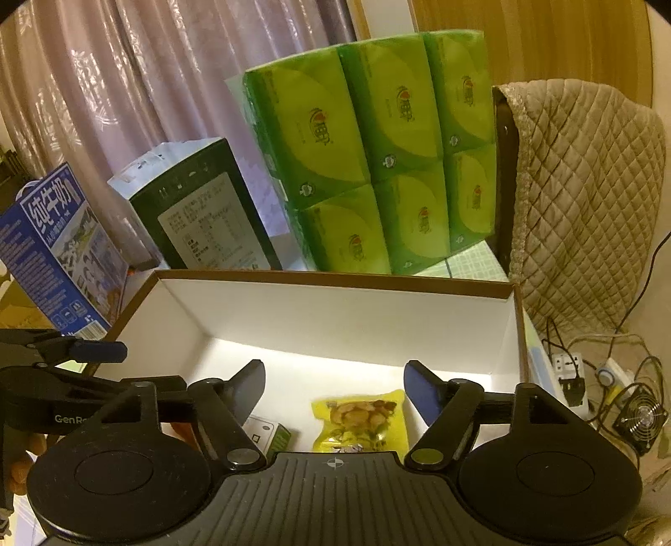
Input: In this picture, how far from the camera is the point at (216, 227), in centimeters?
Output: 33.7 centimetres
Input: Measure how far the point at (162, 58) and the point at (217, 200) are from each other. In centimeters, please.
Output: 112.2 centimetres
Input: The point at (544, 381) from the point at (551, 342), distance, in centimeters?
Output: 40.0 centimetres
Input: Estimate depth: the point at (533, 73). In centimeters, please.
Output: 30.5 centimetres
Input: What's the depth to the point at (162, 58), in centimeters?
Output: 84.8 centimetres
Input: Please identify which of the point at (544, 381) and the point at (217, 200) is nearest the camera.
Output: The point at (544, 381)
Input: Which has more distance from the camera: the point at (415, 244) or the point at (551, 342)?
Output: The point at (551, 342)
